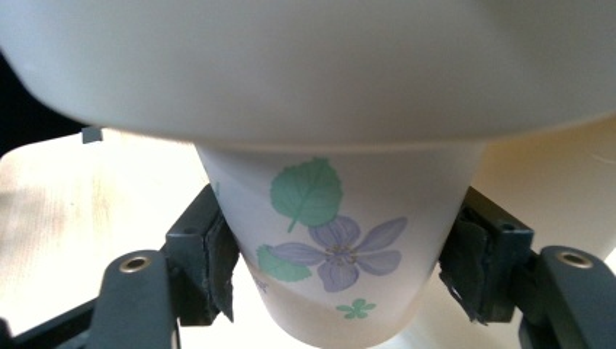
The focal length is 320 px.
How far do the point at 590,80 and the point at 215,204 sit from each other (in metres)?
0.075

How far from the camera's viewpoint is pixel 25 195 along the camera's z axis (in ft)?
0.955

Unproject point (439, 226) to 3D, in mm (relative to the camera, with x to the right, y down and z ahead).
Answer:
(28, 11, 66)

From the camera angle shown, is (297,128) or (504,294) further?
(504,294)

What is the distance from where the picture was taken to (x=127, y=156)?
1.134 feet

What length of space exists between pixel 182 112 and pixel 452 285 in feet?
0.263

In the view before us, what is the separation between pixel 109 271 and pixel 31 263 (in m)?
0.234

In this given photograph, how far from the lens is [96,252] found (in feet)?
0.766

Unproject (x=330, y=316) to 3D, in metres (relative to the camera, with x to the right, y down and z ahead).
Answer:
(0.006, 0.035, 0.078)

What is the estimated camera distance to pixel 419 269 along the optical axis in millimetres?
74

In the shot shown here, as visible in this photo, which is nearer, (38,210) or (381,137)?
(381,137)

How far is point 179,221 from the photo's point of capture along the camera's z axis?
0.073 meters

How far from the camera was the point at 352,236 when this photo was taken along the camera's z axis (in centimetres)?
6.0

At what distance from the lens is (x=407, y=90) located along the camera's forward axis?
38 millimetres

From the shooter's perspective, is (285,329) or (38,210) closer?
(285,329)

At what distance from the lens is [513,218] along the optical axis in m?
0.073

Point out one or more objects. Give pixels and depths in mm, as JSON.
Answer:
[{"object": "bottom paper cup", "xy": [330, 255], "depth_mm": 64}]

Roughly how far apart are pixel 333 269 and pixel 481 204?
0.043m
